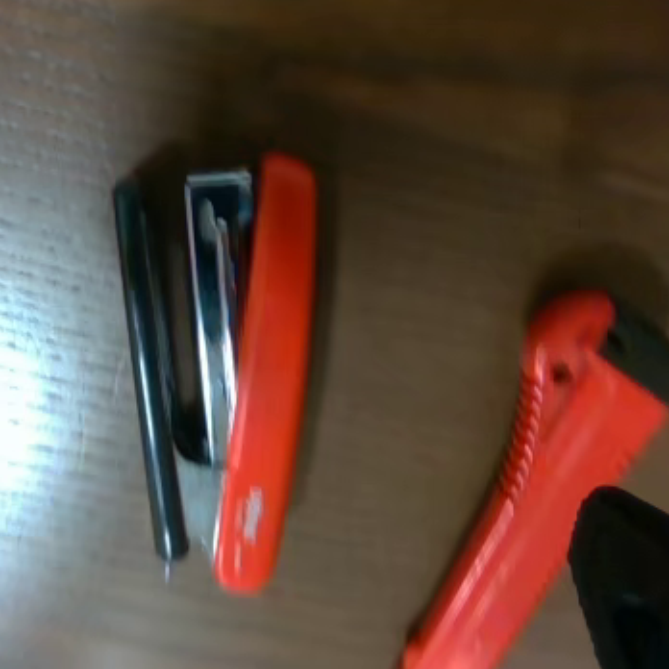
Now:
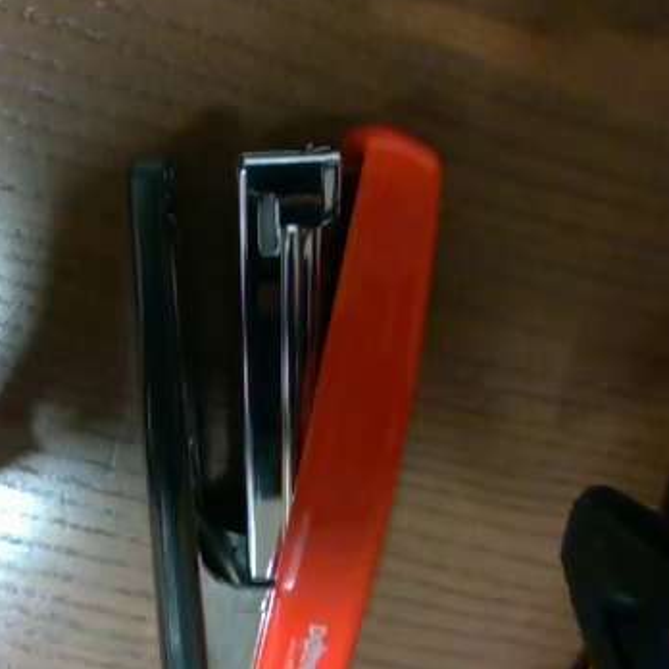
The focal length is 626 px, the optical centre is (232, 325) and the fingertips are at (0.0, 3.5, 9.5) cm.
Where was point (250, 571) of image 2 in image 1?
[210, 456]
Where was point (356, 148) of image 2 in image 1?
[261, 170]
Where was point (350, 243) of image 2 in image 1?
[258, 233]
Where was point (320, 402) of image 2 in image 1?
[246, 336]
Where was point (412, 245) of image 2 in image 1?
[298, 231]
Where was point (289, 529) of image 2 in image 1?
[233, 423]
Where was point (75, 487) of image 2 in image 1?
[89, 408]
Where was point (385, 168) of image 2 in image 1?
[277, 183]
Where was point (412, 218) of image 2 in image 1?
[297, 214]
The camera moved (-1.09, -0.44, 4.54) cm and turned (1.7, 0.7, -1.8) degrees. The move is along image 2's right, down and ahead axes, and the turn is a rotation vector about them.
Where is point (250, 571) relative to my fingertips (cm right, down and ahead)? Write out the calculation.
In image 1: (210, 456)
Lens distortion: small
Without the rotation = (210, 456) rotated by (-1.7, -0.7, 1.8) degrees = (198, 475)
Disparity in y = 475 − 571 = -96 px
Pixels from centre = 475 − 325 = 150 px
Depth = (focal length × move down − pixels from centre × move ahead) ÷ disparity = (626 × (-0.44) − 150 × 4.54) ÷ (-96) = (-275.44 − 681) ÷ (-96) = -956.44 ÷ (-96) = 10.0 cm
Right of the camera = (x − centre x) × depth ÷ focal length = (250 − 232) × 10.0 ÷ 626 = 0.3 cm
Down from the camera = (y − centre y) × depth ÷ focal length = (571 − 325) × 10.0 ÷ 626 = 3.9 cm
From the fingertips = (right, down, depth) − fingertips = (0.3, 3.9, 10.0) − (0.0, 3.5, 9.5) = (0.3, 0.4, 0.5) cm
Would closing now pinch that exact spot? yes
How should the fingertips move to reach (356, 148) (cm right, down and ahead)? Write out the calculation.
In image 1: (261, 170)
Lens distortion: small
Without the rotation = (261, 170) rotated by (-1.7, -0.7, 1.8) degrees = (258, 191)
Disparity in x = 258 − 356 = -98 px
Pixels from centre = 258 − 232 = 26 px
Depth = (focal length × move right − pixels from centre × move ahead) ÷ disparity = (626 × (-1.09) − 26 × 4.54) ÷ (-98) = (-682.34 − 118.04) ÷ (-98) = -800.38 ÷ (-98) = 8.2 cm
Right of the camera = (x − centre x) × depth ÷ focal length = (356 − 232) × 8.2 ÷ 626 = 1.6 cm
Down from the camera = (y − centre y) × depth ÷ focal length = (148 − 325) × 8.2 ÷ 626 = -2.3 cm
From the fingertips = (right, down, depth) − fingertips = (1.6, -2.3, 8.2) − (0.0, 3.5, 9.5) = (1.6, -5.8, -1.3) cm
Would closing now pinch that exact spot? no
